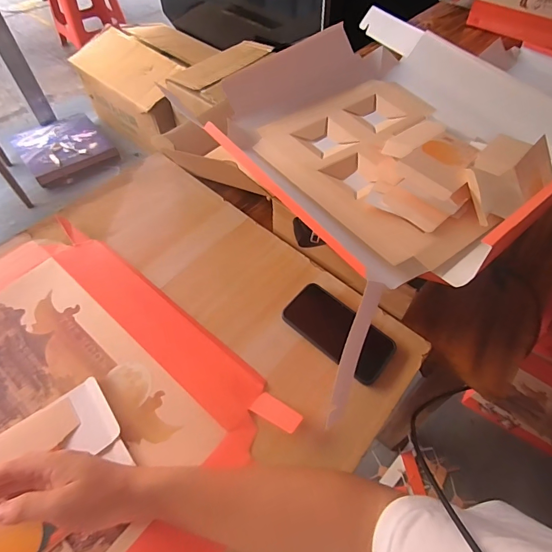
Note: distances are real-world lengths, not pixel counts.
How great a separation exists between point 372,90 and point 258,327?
515mm

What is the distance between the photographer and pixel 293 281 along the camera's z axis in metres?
0.60

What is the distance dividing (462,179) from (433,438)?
1013 mm

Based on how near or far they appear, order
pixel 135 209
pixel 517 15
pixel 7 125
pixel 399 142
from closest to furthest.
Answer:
pixel 399 142 → pixel 135 209 → pixel 517 15 → pixel 7 125

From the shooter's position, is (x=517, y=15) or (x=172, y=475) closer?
(x=172, y=475)

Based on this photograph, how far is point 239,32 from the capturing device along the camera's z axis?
1.89 metres

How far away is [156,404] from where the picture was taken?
0.50 meters

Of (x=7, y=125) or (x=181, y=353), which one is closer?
(x=181, y=353)

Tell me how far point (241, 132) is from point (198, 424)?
1.474 feet

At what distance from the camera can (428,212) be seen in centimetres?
49.9

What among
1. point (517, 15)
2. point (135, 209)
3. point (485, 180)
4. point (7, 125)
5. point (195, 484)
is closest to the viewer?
point (195, 484)

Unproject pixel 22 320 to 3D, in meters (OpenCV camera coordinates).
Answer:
(-0.338, 0.057, 0.552)

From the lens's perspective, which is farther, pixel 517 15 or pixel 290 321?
pixel 517 15

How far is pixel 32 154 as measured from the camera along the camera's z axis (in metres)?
1.79

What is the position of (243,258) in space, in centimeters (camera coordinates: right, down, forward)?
(-5.0, -3.0, 62.3)

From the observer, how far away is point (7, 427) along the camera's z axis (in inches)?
19.53

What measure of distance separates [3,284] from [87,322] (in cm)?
14.3

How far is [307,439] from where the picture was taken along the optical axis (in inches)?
18.58

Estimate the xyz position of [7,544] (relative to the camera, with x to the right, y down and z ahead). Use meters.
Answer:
(-0.266, 0.266, 0.431)

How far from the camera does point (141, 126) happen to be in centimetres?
169.3

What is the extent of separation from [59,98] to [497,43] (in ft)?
7.22

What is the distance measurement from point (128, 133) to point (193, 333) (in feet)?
5.43

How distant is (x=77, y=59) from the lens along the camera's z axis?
5.832 feet
